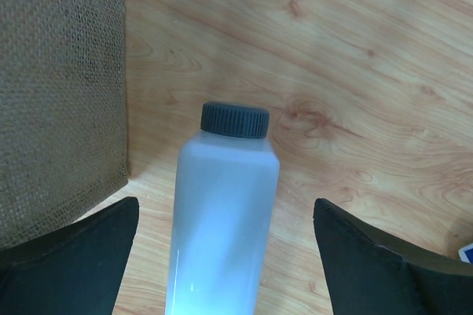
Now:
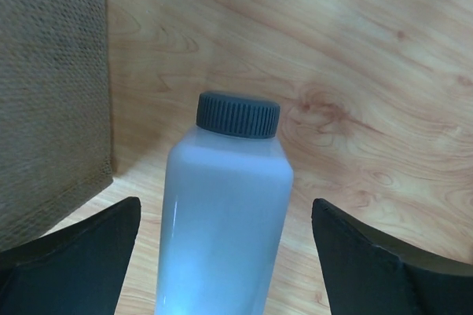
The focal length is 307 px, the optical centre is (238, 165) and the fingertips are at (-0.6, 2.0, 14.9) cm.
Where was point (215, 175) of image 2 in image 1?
[216, 167]
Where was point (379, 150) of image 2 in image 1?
[359, 151]
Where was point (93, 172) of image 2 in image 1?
[112, 173]
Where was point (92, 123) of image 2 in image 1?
[112, 131]
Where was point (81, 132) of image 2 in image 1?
[104, 138]
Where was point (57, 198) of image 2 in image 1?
[86, 192]
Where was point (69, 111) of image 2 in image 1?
[95, 120]
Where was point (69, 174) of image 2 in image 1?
[94, 173]
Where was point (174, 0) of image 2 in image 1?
[180, 28]
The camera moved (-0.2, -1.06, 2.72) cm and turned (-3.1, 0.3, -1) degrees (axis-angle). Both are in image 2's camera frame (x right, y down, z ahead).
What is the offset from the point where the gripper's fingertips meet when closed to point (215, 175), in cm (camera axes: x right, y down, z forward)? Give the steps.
Same point in image 1: (216, 167)
Lens distortion: small
Corrected for the turn = (216, 167) rotated by (3.1, -0.3, 1) degrees = (214, 150)
Parallax in y = 150 - 175 = -25 px
Pixels from centre = 150 - 165 = -15 px
Depth = (focal length * move down - pixels from centre * move ahead) / parallax = (307 * (-1.06) - (-15) * 2.72) / (-25) = (-325.42 - (-40.8)) / (-25) = -284.62 / (-25) = 11.4 cm
Right of the camera = (x - centre x) * depth / focal length = (215 - 238) * 11.4 / 307 = -0.9 cm
Down from the camera = (y - centre y) * depth / focal length = (175 - 165) * 11.4 / 307 = 0.4 cm
Offset = (right, down, depth) - fingertips = (-0.9, 0.4, 11.4) - (-0.6, 2.0, 14.9) = (-0.3, -1.6, -3.5) cm
Between the fingers? no
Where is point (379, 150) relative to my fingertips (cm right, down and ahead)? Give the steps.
Same point in image 1: (359, 151)
Lens distortion: small
Corrected for the turn = (359, 151) rotated by (3.1, -0.3, 1) degrees = (358, 136)
Parallax in x = 358 - 379 = -21 px
Pixels from centre = 358 - 238 = 120 px
Depth = (focal length * move right - pixels from centre * move ahead) / parallax = (307 * (-0.2) - 120 * 2.72) / (-21) = (-61.4 - 326.4) / (-21) = -387.8 / (-21) = 18.5 cm
Right of the camera = (x - centre x) * depth / focal length = (379 - 238) * 18.5 / 307 = 8.5 cm
Down from the camera = (y - centre y) * depth / focal length = (150 - 165) * 18.5 / 307 = -0.9 cm
Offset = (right, down, depth) - fingertips = (8.5, -0.9, 18.5) - (-0.6, 2.0, 14.9) = (9.1, -2.9, 3.6) cm
Between the fingers? no
